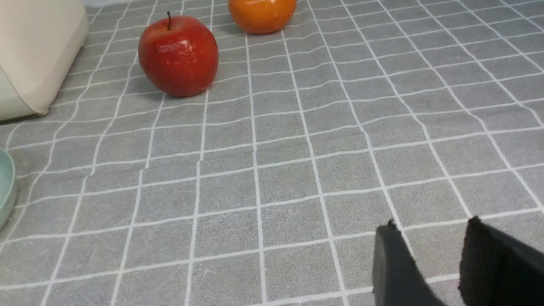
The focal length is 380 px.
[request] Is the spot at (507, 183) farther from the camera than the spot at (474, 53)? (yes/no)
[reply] No
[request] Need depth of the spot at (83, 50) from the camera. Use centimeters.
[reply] 54.6 centimeters
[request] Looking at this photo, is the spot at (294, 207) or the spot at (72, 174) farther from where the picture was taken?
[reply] The spot at (72, 174)
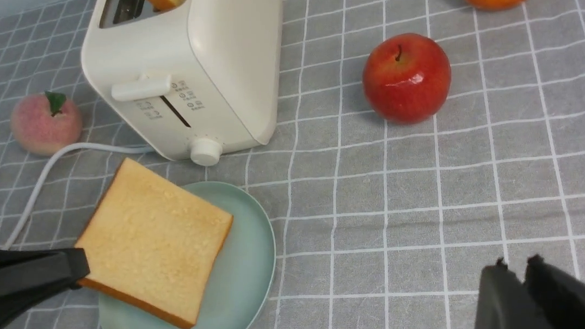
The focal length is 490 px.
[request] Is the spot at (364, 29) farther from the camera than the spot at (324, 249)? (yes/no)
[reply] Yes
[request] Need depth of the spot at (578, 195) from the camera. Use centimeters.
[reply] 38.7 centimeters
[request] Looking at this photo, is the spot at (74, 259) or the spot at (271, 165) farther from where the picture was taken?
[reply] The spot at (271, 165)
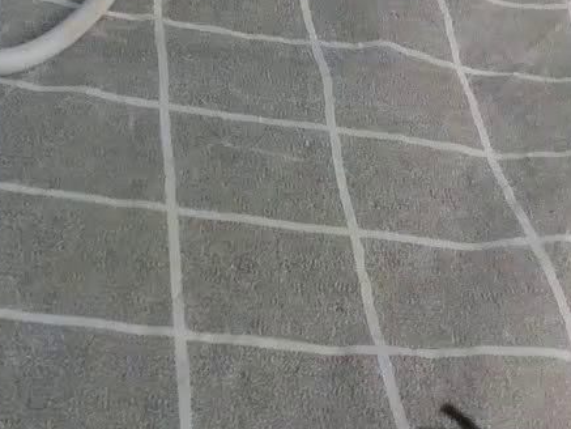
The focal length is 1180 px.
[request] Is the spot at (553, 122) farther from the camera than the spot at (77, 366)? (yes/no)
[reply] Yes
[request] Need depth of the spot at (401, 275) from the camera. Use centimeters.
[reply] 28.9 centimeters
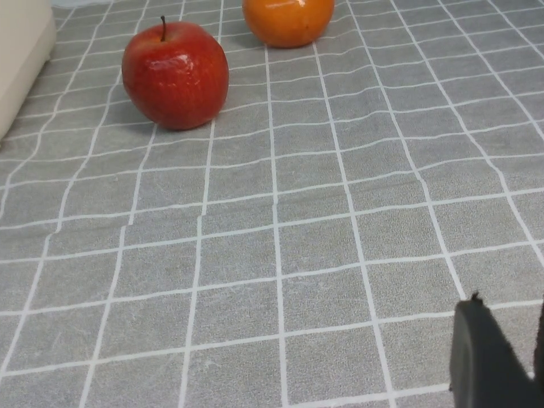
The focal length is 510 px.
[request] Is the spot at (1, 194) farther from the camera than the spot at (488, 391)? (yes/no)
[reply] Yes
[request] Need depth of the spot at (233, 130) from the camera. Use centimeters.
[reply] 42.0 centimeters
